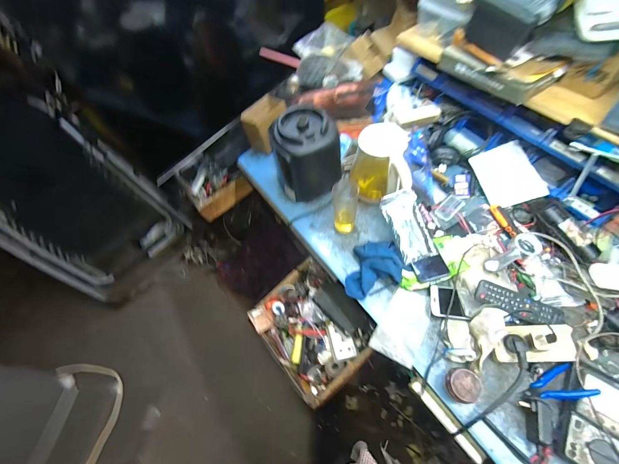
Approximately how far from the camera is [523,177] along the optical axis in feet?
2.597

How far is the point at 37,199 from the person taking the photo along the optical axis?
1380mm

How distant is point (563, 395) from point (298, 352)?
575 millimetres

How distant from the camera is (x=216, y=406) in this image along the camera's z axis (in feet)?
4.483

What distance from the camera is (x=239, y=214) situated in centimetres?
165.5

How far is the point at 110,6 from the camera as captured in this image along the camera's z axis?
5.071ft

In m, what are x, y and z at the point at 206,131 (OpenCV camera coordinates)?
(-0.377, -0.368, 1.037)

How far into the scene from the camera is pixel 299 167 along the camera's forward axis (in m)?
0.752

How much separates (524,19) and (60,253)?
79.04 inches

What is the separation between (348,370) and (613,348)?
1.850ft

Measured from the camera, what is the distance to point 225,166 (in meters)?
1.080

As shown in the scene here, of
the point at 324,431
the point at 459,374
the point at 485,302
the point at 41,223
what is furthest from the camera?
the point at 41,223

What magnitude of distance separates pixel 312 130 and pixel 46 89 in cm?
125.7

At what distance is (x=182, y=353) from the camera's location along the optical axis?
1.509 m

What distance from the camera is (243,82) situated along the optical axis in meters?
1.154

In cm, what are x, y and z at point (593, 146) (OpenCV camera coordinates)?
(58.8, -17.6, 58.7)

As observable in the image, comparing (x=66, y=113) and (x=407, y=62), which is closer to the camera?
(x=407, y=62)

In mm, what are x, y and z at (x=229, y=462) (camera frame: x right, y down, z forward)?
(-351, 1014, 1249)

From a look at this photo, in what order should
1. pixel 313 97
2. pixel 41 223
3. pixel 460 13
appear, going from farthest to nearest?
pixel 41 223, pixel 313 97, pixel 460 13

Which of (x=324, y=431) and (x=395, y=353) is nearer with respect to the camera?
(x=395, y=353)

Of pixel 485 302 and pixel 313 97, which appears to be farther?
pixel 313 97

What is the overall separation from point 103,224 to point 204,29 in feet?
3.776

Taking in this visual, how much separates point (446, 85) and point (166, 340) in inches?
68.24
